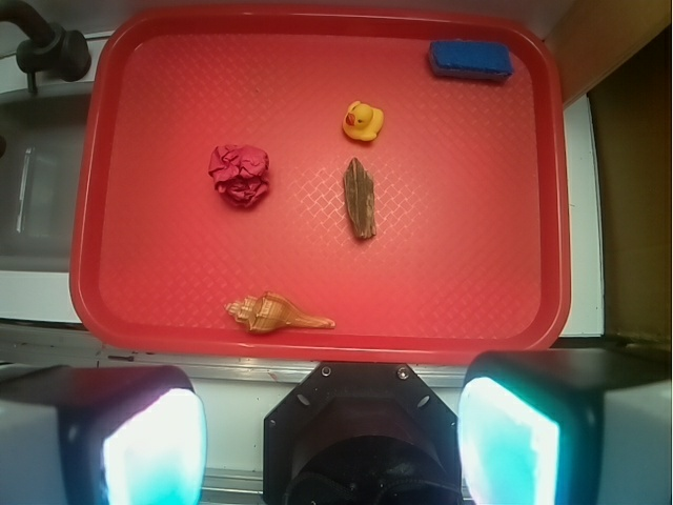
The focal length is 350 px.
What's the distance from my viewpoint to point (x=453, y=259)? Give it in centimeters.
Answer: 29.1cm
Give the pixel coordinates of the sponge. Write 'absent' for anything that's not in the picture.
Answer: (x=470, y=59)
